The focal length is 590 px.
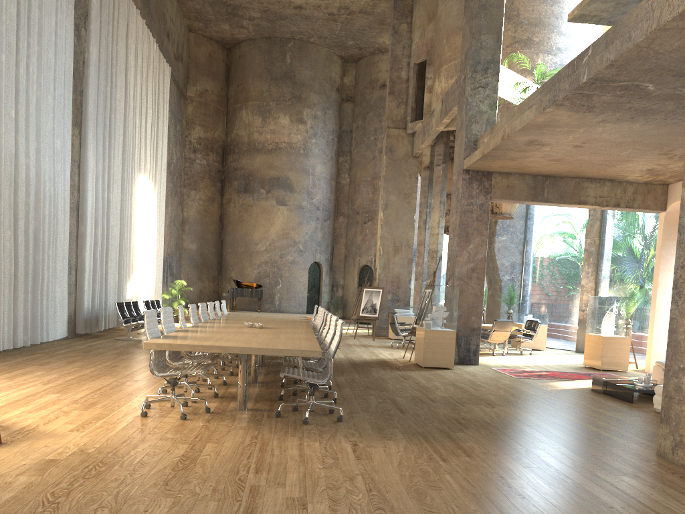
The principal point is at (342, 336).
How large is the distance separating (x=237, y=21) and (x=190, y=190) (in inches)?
265

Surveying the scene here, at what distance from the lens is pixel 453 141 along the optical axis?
19.0 metres

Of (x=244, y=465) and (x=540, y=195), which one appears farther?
(x=540, y=195)

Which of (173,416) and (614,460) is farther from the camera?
(173,416)

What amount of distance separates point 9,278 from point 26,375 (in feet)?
8.87

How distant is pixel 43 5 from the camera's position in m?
10.2

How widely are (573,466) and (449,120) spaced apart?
11647 millimetres

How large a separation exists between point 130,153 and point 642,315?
90.7 ft

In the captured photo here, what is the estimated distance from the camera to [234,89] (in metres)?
25.0

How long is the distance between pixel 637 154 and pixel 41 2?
34.4 feet

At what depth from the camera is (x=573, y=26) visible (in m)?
14.4

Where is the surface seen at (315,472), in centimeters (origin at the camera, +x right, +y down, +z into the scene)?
(-19, 98, 422)

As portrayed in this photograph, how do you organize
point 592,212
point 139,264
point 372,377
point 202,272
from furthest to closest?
1. point 202,272
2. point 139,264
3. point 592,212
4. point 372,377

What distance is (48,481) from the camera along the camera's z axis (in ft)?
12.2

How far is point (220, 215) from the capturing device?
2598 centimetres

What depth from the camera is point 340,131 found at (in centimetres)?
2638

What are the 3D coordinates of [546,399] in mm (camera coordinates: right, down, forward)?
(2784, 865, 8034)

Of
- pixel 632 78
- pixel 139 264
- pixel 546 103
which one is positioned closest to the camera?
pixel 632 78

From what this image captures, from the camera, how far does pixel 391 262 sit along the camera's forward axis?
1855 cm

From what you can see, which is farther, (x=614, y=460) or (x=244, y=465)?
(x=614, y=460)

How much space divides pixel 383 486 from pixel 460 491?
0.52m

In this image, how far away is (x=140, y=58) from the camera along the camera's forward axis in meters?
16.5

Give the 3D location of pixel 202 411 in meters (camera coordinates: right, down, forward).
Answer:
(-1.44, 0.77, 6.04)
